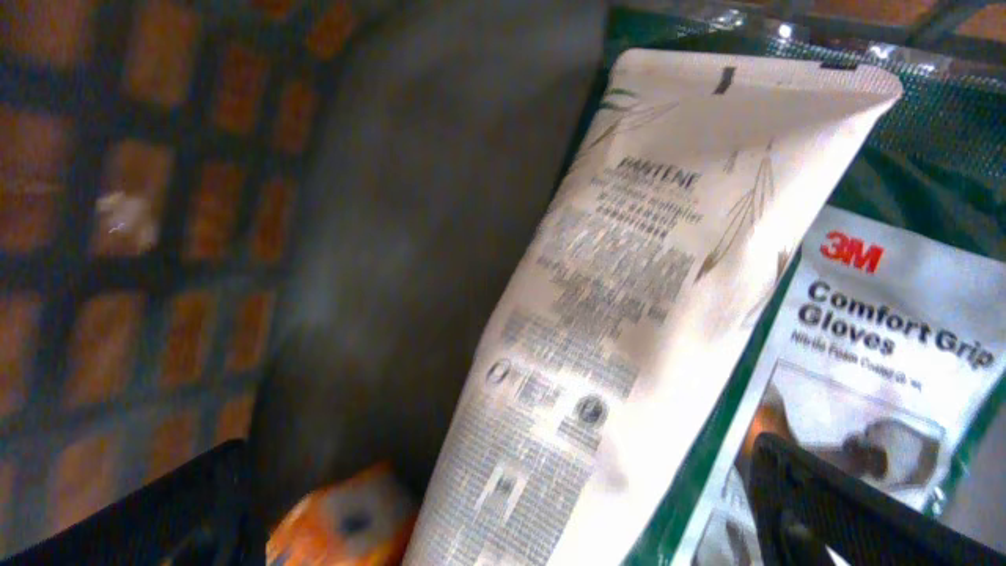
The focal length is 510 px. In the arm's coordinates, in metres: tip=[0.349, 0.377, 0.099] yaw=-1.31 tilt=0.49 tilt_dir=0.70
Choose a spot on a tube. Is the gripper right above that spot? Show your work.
Tube: pixel (725, 139)
Going straight down, the gripper lands at: (530, 417)
Gap right in the image ≈ 0.047 m
Gap up in the image ≈ 0.071 m
Image right, in the arm's axes = (cos(yaw), sin(yaw)) = (cos(-1.31), sin(-1.31)) = (0.258, -0.966)
Image up, in the arm's axes = (-sin(yaw), cos(yaw)) = (0.966, 0.258)
Move = gap right × image right + gap up × image up = 0.047 × (0.258, -0.966) + 0.071 × (0.966, 0.258) = (0.081, -0.027) m
New position = tip + move = (0.349, 0.377) + (0.081, -0.027) = (0.430, 0.350) m
Distance to move = √(0.081² + (-0.027)²) = 0.085 m
Lined up (within 0.02 m)? 0.085 ≥ 0.02, so no
